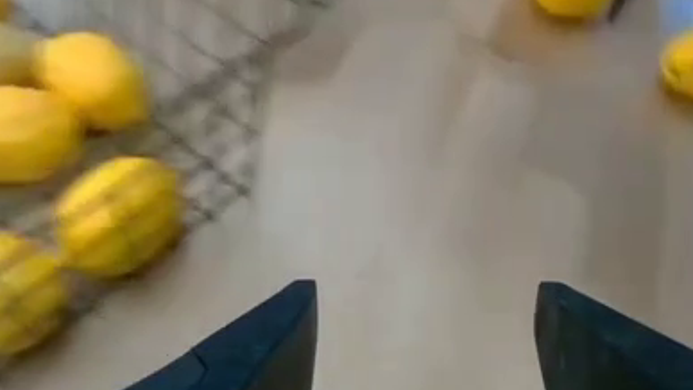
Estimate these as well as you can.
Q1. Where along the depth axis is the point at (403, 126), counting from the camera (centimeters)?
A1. That's 38.4 centimeters.

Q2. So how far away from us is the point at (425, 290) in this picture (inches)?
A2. I'd estimate 12.5 inches.

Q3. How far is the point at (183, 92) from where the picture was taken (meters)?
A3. Looks like 0.387 meters.

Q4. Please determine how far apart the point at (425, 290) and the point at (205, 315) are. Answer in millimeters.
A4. My estimate is 118 millimeters.

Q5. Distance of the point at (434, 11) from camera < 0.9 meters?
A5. yep

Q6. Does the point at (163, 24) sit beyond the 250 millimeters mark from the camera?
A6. yep

